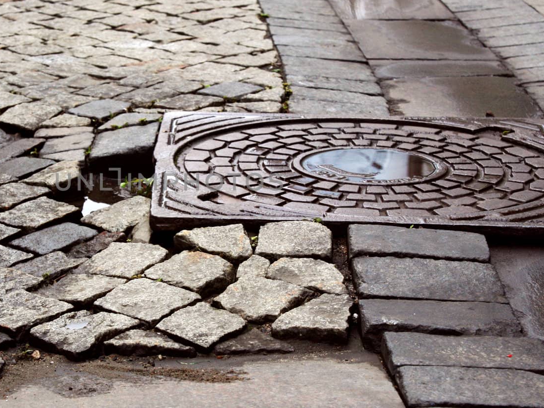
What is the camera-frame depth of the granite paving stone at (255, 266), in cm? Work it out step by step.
Opposite edges: (238, 266), (269, 265)
Physical size parallel to the image plane: about 11.2 cm
Size in pixels = sqrt((269 - 238)^2 + (266 - 265)^2) = 31 px
Focal length: about 830 px
Depth = focal length * physical size / size in pixels = 830 * 11.2 / 31 = 299.9 cm
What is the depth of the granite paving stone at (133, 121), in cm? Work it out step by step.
Opposite edges: (98, 127), (161, 116)
Physical size parallel to the image plane: about 34.9 cm
Size in pixels = sqrt((161 - 98)^2 + (127 - 116)^2) = 64 px
Depth = focal length * physical size / size in pixels = 830 * 34.9 / 64 = 452.6 cm
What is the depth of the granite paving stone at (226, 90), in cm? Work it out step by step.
Opposite edges: (199, 90), (260, 90)
Physical size parallel to the image plane: about 37.4 cm
Size in pixels = 260 - 199 = 61 px
Depth = focal length * physical size / size in pixels = 830 * 37.4 / 61 = 508.9 cm
